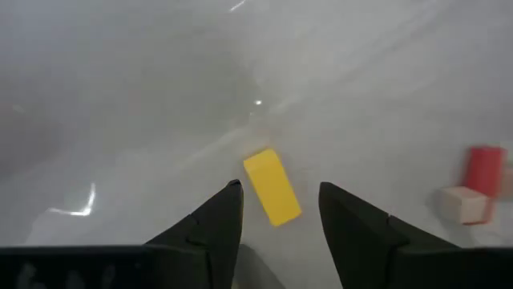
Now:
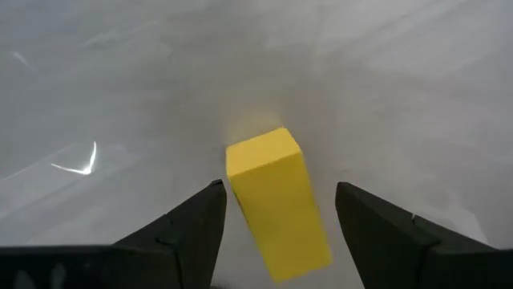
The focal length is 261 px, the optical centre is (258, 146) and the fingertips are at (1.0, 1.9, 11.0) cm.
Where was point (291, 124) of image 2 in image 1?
[273, 144]
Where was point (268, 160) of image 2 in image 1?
[264, 165]
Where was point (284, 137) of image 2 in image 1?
[271, 154]
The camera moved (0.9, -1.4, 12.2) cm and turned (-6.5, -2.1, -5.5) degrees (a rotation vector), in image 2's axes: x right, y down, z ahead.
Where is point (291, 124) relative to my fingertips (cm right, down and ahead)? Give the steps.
Match in image 1: (273, 144)
Lens distortion: small
Corrected for the turn = (273, 144) rotated by (6.5, 2.1, 5.5) degrees = (284, 116)
Parallax in y = 116 − 124 = -8 px, too small to triangulate
Depth by eye ≈ 12.3 cm
Right of the camera = (x − centre x) × depth ÷ focal length = (291 − 258) × 12.3 ÷ 261 = 1.6 cm
Down from the camera = (y − centre y) × depth ÷ focal length = (124 − 146) × 12.3 ÷ 261 = -1.0 cm
From the fingertips = (right, down, depth) − fingertips = (1.6, -1.0, 12.3) − (1.0, 1.9, 11.0) = (0.6, -2.9, 1.3) cm
Is that point where the fingertips would close? no
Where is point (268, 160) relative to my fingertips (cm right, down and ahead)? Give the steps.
Match in image 1: (264, 165)
Lens distortion: small
Corrected for the turn = (264, 165) rotated by (6.5, 2.1, 5.5) degrees = (273, 136)
Parallax in y = 136 − 160 = -24 px
Pixels from centre = 136 − 146 = -10 px
Depth = (focal length × move down − pixels from centre × move ahead) ÷ parallax = (261 × (-1.4) − (-10) × 12.2) ÷ (-24) = (-365.4 − (-122)) ÷ (-24) = -243.4 ÷ (-24) = 10.1 cm
Right of the camera = (x − centre x) × depth ÷ focal length = (268 − 258) × 10.1 ÷ 261 = 0.4 cm
Down from the camera = (y − centre y) × depth ÷ focal length = (160 − 146) × 10.1 ÷ 261 = 0.5 cm
From the fingertips = (right, down, depth) − fingertips = (0.4, 0.5, 10.1) − (1.0, 1.9, 11.0) = (-0.6, -1.4, -0.9) cm
Is that point where the fingertips would close? maybe
